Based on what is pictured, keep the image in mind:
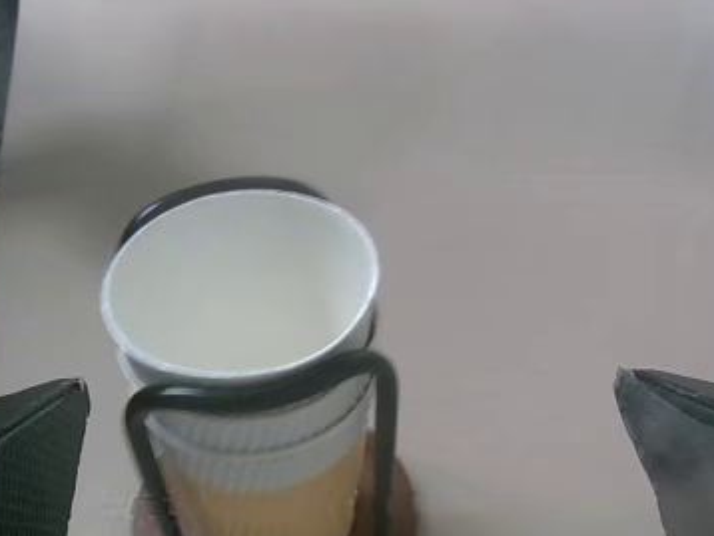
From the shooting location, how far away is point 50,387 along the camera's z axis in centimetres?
8.9

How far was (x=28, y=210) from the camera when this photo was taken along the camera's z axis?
0.44 metres

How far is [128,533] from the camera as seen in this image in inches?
10.82

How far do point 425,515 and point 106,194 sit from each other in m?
0.27

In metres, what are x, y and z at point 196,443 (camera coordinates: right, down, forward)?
(-0.042, 0.046, 0.201)

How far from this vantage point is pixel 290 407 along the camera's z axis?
0.19 metres

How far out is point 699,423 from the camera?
0.283 feet

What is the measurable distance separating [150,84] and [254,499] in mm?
394

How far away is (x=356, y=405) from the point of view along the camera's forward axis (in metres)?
0.21

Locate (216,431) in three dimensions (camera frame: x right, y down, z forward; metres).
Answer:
(-0.036, 0.042, 0.196)

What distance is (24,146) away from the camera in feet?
1.60

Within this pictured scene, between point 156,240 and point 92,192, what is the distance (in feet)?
0.82

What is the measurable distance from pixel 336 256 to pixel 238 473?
0.07m

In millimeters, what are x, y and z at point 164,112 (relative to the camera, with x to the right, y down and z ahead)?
(-126, -101, 514)

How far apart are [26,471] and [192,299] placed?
146 mm

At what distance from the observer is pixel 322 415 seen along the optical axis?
20.1 centimetres

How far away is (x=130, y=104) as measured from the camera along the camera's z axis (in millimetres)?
522
